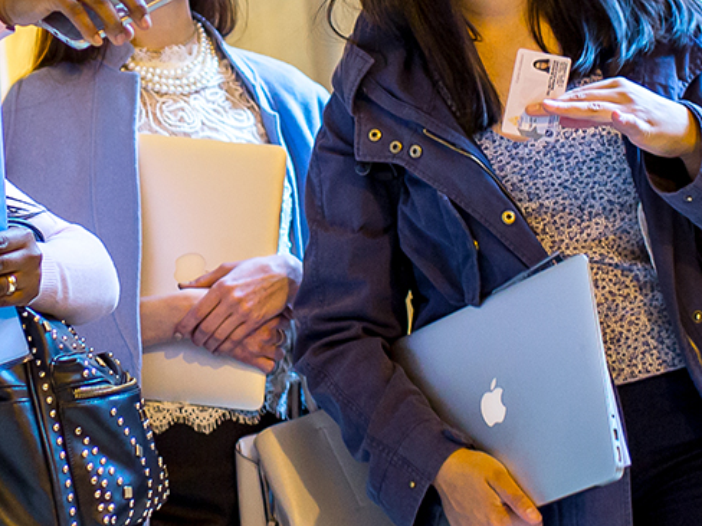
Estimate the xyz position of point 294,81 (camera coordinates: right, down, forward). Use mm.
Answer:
(-89, -281, 2978)

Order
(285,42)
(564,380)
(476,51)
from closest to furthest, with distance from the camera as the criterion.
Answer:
1. (564,380)
2. (476,51)
3. (285,42)

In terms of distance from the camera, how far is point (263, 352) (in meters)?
2.58

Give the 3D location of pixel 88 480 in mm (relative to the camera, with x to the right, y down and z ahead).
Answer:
(-252, 209, 1837)

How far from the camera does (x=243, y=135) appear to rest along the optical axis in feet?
9.17

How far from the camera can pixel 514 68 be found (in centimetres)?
217

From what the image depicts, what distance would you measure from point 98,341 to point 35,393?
687mm

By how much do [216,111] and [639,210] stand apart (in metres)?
0.74

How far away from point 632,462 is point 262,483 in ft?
1.63

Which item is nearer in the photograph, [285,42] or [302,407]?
[302,407]

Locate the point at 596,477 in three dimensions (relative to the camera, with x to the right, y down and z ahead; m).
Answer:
(0.25, 0.22, 1.99)

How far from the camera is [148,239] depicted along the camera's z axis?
268 cm

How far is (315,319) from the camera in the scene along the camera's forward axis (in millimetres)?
2392

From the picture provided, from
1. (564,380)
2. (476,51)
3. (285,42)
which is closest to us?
(564,380)

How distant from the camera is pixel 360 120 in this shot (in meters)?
2.36

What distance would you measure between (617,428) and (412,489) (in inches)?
12.8

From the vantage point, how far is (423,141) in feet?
7.55

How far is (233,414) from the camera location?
103 inches

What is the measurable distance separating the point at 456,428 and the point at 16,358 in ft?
1.97

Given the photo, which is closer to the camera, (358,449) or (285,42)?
(358,449)

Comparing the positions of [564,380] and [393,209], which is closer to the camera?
[564,380]

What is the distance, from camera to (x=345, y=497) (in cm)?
246

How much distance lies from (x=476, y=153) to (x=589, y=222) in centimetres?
15
